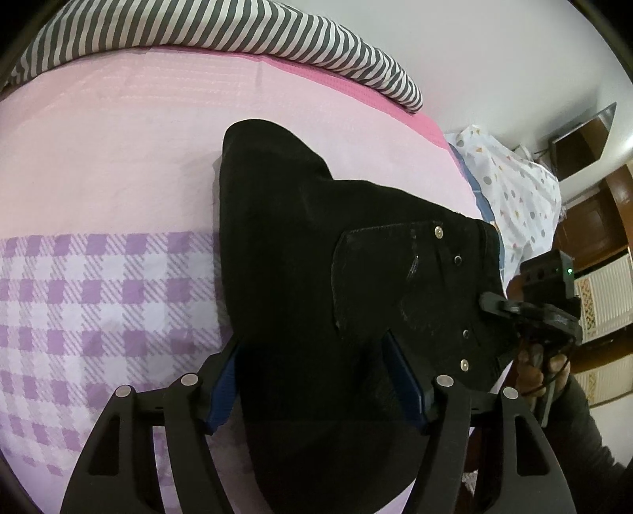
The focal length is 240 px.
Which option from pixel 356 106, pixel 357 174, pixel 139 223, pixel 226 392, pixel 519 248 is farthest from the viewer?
pixel 519 248

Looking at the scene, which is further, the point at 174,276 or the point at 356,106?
the point at 356,106

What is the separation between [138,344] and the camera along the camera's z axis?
8.9 centimetres

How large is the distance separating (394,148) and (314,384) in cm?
29.7

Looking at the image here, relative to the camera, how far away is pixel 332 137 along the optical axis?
21.8 centimetres

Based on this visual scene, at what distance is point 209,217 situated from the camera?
130mm

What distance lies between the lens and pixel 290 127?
192 mm

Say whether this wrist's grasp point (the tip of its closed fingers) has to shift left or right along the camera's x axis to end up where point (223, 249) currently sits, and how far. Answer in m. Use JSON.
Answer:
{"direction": "left", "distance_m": 0.046}

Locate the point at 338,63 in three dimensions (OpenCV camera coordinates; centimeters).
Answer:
(3.2, -30.4, 26.6)

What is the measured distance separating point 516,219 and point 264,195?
910 millimetres

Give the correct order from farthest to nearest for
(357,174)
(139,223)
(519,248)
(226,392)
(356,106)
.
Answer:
(519,248) > (356,106) > (357,174) > (139,223) > (226,392)

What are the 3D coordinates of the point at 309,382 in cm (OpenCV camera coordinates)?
(-0.3, 5.0, 9.9)

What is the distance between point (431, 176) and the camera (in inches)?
12.59

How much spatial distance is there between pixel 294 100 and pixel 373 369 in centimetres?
25.3

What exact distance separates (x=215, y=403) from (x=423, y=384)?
68mm

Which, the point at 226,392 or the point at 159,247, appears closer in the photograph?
the point at 226,392

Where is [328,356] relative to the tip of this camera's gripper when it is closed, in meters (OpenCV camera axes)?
(0.005, 0.004, -0.025)

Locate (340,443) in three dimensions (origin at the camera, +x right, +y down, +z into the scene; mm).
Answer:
(11, 82, 93)

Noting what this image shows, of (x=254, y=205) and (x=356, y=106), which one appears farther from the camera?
(x=356, y=106)

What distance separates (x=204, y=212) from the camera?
129 millimetres

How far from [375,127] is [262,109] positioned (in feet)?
0.551

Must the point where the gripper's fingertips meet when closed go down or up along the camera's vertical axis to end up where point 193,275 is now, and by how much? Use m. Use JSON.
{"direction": "up", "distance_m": 0.031}

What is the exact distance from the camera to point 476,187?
1.962 ft

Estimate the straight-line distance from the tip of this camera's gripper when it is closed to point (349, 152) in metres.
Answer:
0.180

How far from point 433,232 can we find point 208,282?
15.7 cm

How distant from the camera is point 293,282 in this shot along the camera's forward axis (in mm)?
107

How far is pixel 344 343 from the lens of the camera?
0.111 metres
